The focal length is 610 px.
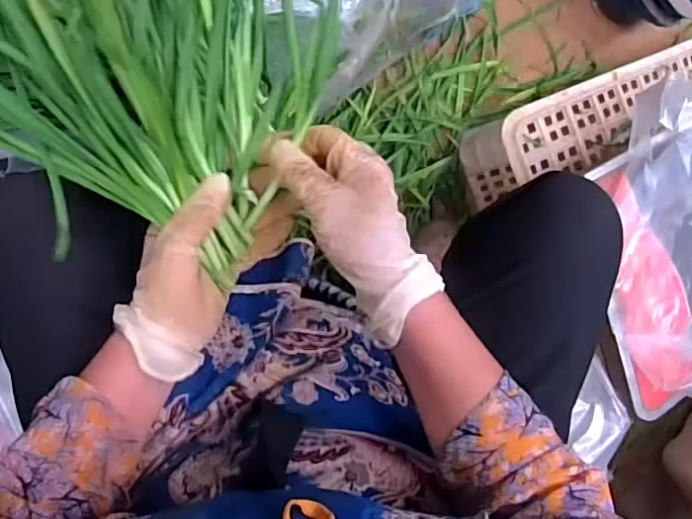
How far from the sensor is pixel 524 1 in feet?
2.954

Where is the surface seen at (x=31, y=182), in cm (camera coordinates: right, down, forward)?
(-22.2, -5.0, 38.8)

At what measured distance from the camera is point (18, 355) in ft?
1.370

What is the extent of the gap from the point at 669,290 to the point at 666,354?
0.234 feet

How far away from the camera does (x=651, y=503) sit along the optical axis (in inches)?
37.47

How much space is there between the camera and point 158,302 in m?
0.364

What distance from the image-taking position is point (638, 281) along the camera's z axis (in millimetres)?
613

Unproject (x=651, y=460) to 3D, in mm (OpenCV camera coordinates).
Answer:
(556, 375, 959)

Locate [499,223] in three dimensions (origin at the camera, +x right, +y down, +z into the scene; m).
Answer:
(0.130, -0.028, 0.504)

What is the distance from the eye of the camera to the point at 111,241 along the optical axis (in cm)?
41.9

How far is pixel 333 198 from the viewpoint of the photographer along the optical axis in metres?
0.363

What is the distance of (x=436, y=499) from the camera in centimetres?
41.4

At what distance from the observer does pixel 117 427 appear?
1.170ft
